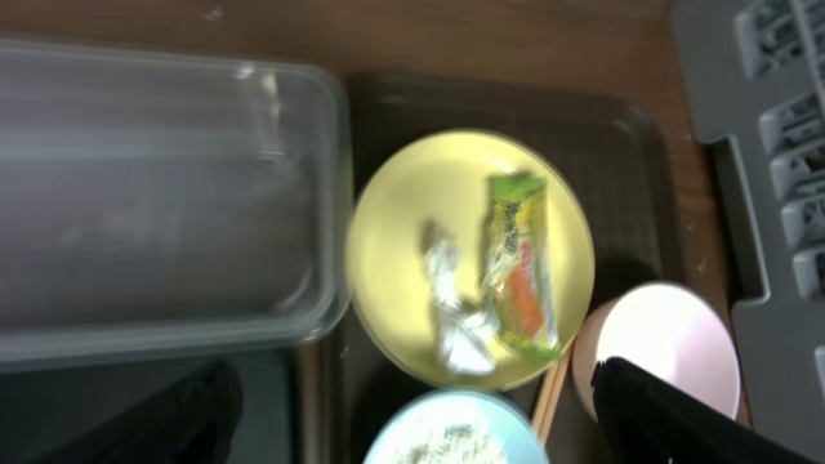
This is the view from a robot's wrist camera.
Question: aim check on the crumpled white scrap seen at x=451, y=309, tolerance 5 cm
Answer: no

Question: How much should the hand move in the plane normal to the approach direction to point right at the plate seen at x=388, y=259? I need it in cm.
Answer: left by 1.9 cm / down by 7.7 cm

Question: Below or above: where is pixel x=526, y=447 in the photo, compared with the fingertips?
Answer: below

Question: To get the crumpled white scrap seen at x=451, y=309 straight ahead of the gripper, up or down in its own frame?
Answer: down

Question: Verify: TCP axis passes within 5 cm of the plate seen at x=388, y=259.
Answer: no

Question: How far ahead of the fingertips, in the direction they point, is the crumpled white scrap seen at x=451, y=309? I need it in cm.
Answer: 17.0 cm

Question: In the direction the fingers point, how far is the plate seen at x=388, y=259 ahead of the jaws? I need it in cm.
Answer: 19.1 cm

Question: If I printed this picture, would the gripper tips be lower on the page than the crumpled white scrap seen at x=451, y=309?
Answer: yes

